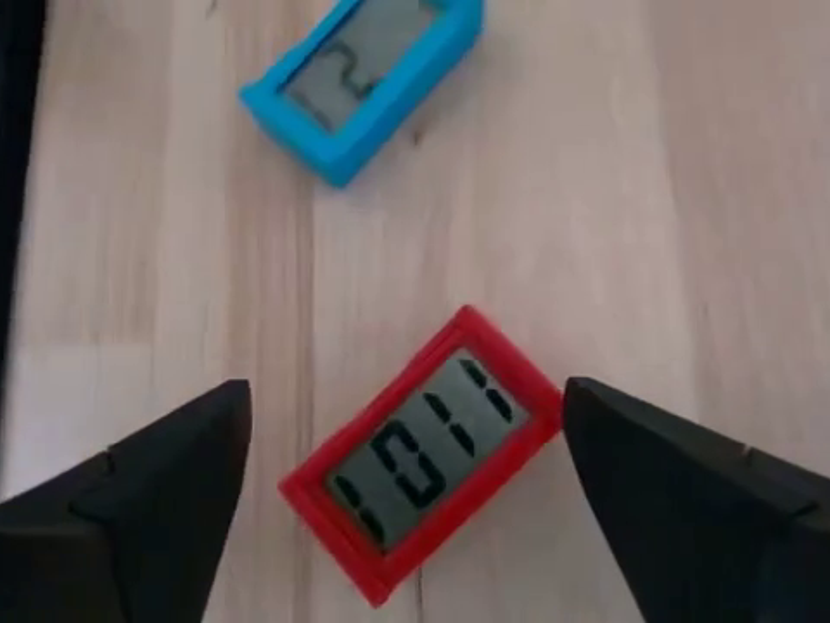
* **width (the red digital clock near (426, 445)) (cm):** 3.3
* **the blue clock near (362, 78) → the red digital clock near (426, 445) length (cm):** 9.7
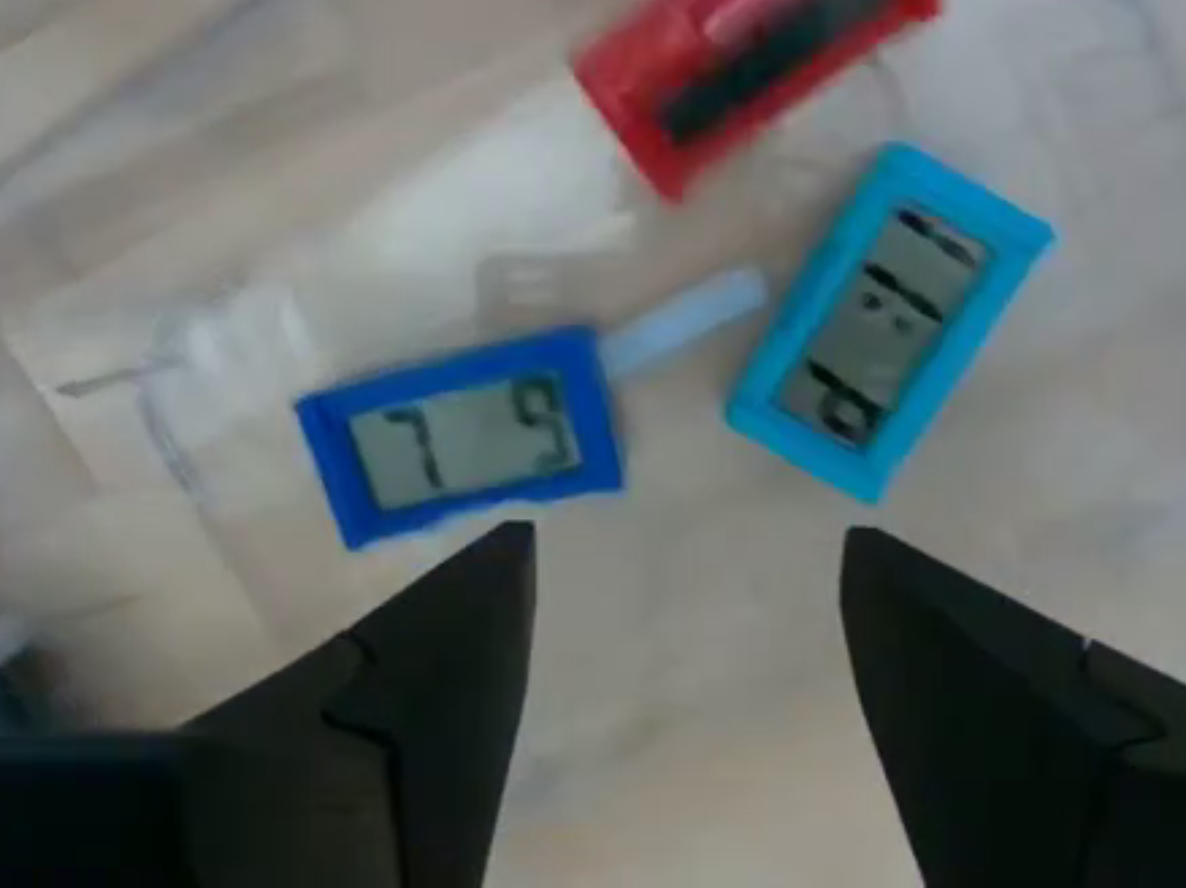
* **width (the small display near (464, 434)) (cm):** 3.3
